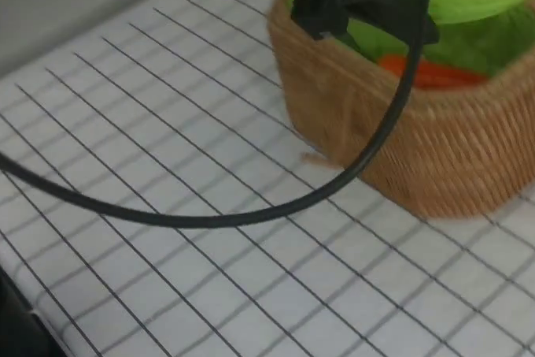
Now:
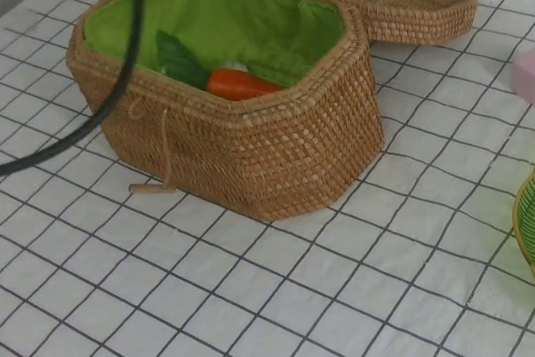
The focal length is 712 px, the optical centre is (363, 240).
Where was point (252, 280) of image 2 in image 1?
[399, 272]
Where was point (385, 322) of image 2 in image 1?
[526, 347]
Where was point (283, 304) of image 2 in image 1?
[426, 303]
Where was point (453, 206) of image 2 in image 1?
out of view
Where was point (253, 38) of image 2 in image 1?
[445, 35]
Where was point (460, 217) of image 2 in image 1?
out of view
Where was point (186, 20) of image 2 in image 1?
hidden
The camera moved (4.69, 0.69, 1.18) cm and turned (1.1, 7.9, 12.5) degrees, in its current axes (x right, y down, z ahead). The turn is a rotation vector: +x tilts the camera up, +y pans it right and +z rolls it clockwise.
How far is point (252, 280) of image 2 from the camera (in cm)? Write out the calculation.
Match in image 1: (399, 272)
Lens distortion: small
Without the rotation = (399, 272) rotated by (-1.1, -7.9, -12.5) degrees = (309, 288)
Disparity in x = 309 − 252 = 57 px
Pixels from centre = 309 − 363 = -54 px
Depth = (focal length × move right − pixels from centre × move ahead) ÷ disparity = (712 × 4.69 − (-54) × 1.18) ÷ 57 = (3339.28 − (-63.72)) ÷ 57 = 3403 ÷ 57 = 59.7 cm
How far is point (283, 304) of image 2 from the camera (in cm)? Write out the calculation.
Match in image 1: (426, 303)
Lens distortion: small
Without the rotation = (426, 303) rotated by (-1.1, -7.9, -12.5) degrees = (342, 312)
Disparity in x = 342 − 283 = 59 px
Pixels from centre = 342 − 363 = -21 px
Depth = (focal length × move right − pixels from centre × move ahead) ÷ disparity = (712 × 4.69 − (-21) × 1.18) ÷ 59 = (3339.28 − (-24.78)) ÷ 59 = 3364.06 ÷ 59 = 57.0 cm
